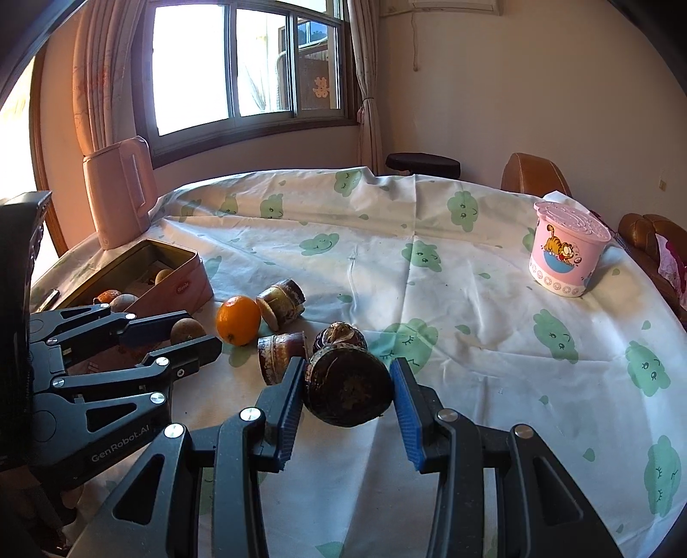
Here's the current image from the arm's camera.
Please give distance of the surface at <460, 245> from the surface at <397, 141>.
234.2cm
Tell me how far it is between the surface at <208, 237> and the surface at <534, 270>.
43.6cm
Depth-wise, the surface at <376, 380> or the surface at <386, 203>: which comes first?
The surface at <376, 380>
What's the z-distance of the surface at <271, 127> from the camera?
132.8cm
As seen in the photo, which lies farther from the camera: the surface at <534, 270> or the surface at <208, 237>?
The surface at <208, 237>
